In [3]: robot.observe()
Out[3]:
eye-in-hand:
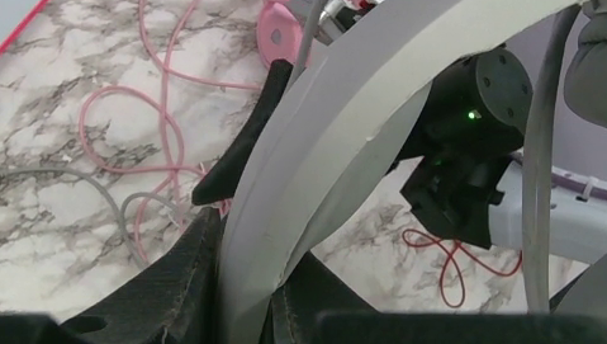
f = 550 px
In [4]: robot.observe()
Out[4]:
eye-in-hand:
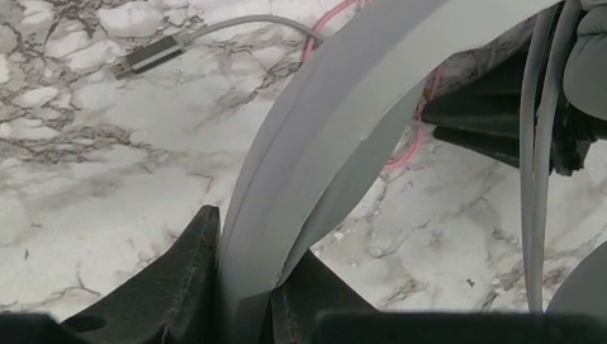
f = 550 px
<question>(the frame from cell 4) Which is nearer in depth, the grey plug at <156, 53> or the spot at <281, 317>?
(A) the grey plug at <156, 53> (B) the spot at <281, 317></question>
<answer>(B)</answer>
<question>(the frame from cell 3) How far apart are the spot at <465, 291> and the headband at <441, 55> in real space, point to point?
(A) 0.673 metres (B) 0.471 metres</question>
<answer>(A)</answer>
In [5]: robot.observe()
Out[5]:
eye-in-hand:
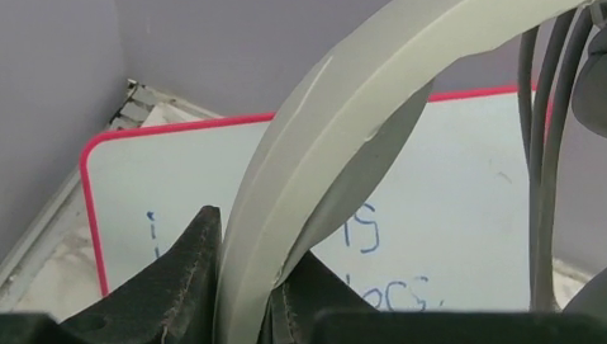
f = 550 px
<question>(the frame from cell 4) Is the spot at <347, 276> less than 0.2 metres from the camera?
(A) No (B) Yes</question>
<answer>(A)</answer>
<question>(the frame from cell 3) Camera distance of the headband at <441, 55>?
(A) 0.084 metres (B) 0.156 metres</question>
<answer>(A)</answer>
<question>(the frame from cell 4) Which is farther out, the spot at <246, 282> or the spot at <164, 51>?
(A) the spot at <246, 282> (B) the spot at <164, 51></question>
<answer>(B)</answer>
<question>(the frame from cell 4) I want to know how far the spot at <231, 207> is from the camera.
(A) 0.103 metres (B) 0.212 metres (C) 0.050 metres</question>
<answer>(A)</answer>
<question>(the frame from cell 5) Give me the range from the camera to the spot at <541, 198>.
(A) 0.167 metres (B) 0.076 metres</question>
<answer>(A)</answer>
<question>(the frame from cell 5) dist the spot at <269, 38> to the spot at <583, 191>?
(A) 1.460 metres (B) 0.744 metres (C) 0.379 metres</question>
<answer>(C)</answer>
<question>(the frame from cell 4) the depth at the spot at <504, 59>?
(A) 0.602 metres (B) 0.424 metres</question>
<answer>(B)</answer>
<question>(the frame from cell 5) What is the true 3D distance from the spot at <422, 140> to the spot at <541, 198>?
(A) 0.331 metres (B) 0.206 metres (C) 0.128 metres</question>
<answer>(A)</answer>
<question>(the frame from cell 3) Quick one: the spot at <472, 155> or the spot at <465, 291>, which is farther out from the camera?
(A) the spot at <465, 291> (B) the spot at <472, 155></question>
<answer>(A)</answer>
